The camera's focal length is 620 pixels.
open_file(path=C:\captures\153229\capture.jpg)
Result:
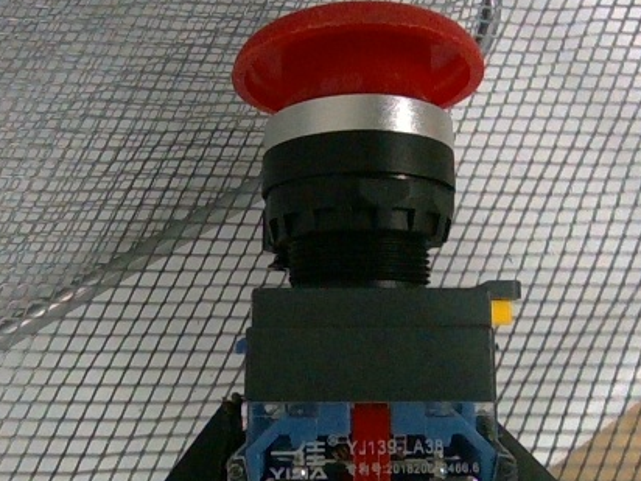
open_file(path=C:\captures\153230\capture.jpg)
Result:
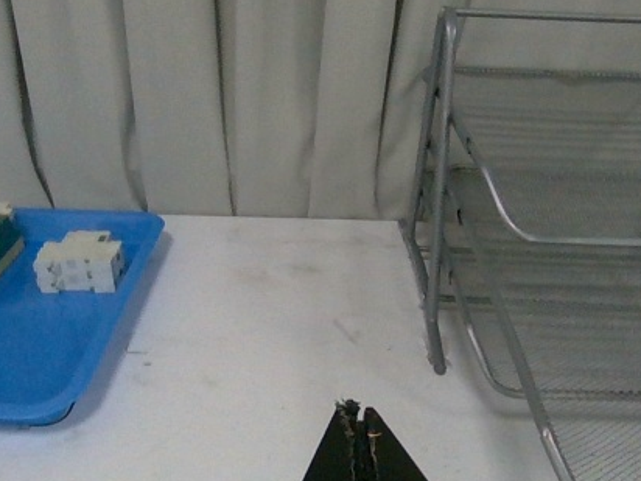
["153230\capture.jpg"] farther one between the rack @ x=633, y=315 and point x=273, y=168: Point x=273, y=168.
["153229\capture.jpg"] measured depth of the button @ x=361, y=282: 3in.
